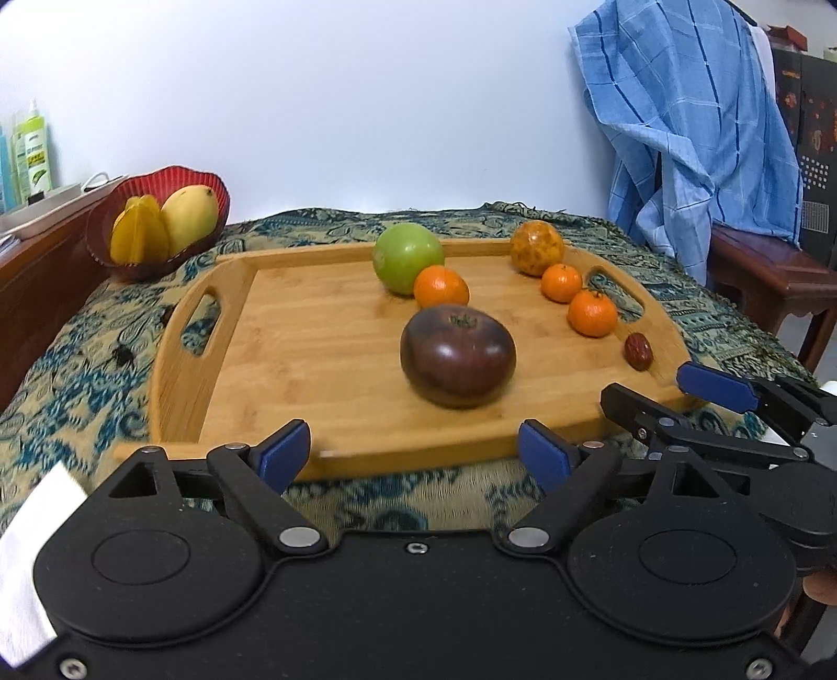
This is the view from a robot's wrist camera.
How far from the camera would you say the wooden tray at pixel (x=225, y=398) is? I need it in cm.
22.2 cm
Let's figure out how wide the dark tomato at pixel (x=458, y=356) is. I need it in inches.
2.5 in
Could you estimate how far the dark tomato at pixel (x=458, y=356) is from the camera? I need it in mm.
201 mm
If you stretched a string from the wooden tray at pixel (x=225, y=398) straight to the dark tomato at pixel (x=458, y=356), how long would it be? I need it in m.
0.146 m
